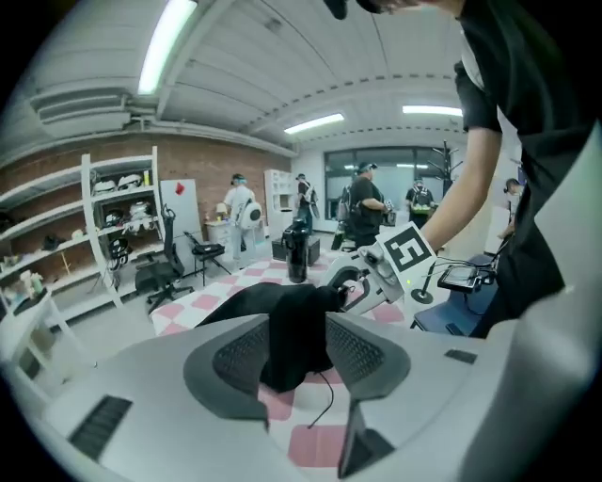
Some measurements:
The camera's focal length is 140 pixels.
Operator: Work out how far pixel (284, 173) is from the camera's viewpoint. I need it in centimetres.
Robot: It's 393.8 centimetres away.
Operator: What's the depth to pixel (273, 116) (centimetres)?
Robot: Pixel (273, 116) sits about 221.4 centimetres away.
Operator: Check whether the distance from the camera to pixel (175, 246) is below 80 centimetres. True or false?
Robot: false
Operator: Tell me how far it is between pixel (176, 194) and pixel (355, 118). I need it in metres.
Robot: roughly 3.671 metres
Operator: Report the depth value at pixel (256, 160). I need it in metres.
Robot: It's 3.302 metres away.
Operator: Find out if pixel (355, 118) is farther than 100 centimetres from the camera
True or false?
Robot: true
